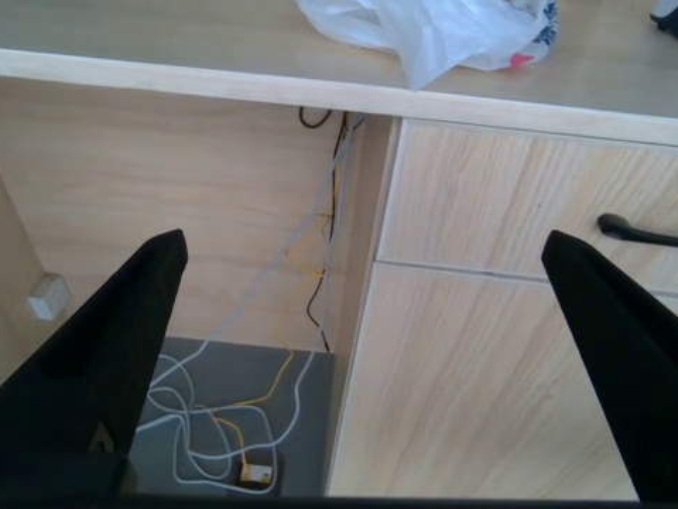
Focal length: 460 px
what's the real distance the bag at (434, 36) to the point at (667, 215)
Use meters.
around 0.220 meters
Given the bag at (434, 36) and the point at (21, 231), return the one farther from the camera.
the point at (21, 231)
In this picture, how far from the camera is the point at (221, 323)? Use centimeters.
around 119.1 centimeters
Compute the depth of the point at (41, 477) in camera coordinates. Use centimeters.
around 6.1 centimeters
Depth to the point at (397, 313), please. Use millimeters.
around 422 millimeters
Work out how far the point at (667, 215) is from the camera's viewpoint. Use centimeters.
around 33.7 centimeters
